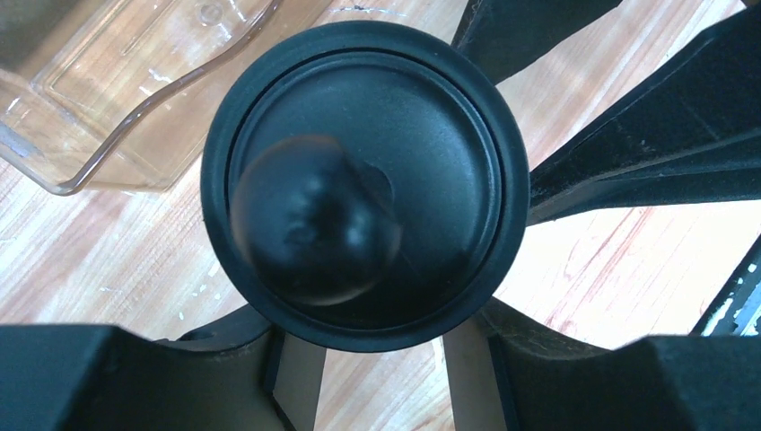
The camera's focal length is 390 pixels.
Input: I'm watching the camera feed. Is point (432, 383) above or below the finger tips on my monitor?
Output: below
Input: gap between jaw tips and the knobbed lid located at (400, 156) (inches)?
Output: roughly 3.4 in
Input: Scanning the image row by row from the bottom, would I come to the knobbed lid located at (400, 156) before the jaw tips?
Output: no
